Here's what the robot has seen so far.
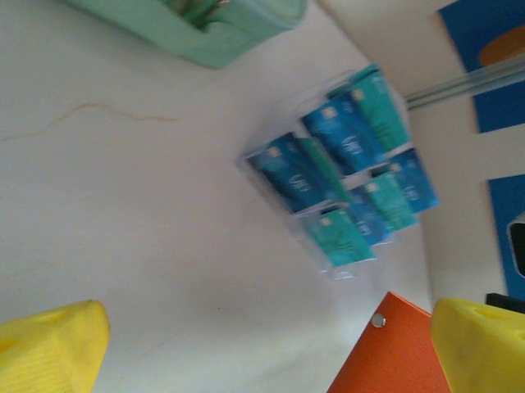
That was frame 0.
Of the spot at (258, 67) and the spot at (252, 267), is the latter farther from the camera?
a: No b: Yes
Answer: a
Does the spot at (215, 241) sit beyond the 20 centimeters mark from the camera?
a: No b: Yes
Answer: b
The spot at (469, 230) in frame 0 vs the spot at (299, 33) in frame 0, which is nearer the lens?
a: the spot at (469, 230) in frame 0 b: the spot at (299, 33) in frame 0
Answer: b
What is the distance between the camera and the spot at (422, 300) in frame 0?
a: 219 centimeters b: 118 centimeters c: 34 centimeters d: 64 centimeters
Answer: d
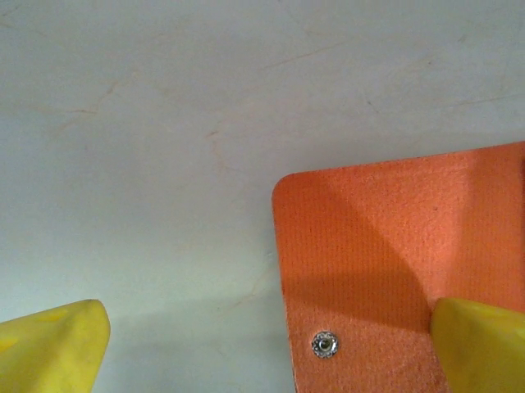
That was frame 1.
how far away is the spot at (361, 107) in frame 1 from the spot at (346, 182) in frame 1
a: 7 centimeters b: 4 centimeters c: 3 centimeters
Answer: c
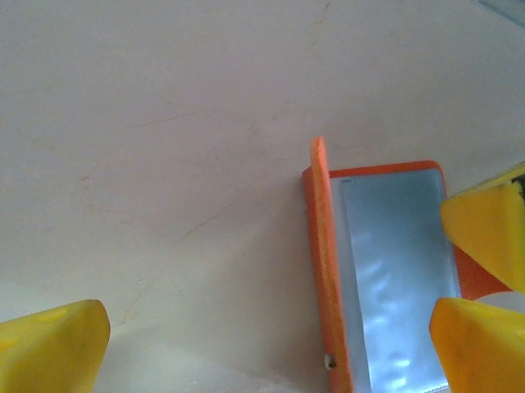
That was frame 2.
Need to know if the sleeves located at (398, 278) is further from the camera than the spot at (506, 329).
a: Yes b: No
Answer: a
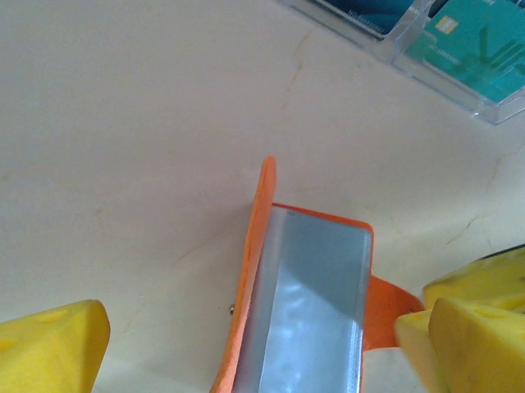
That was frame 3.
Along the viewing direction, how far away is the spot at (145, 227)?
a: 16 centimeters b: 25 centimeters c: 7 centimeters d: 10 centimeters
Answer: a
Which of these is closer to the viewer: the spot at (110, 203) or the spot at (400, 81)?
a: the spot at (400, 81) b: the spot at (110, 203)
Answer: b
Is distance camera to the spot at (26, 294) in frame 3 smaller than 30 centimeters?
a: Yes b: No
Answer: a
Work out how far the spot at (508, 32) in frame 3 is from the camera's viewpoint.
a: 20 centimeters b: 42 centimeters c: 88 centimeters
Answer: a
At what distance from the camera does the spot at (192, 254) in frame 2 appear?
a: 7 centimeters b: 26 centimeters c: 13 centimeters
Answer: c
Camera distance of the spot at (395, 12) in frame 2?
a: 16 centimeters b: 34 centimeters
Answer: a
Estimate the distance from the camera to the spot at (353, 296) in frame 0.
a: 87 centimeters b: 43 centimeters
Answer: b
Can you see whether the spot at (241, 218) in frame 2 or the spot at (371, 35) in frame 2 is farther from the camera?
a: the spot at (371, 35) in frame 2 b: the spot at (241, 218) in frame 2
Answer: a
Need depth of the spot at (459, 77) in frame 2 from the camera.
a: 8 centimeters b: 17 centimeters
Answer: b
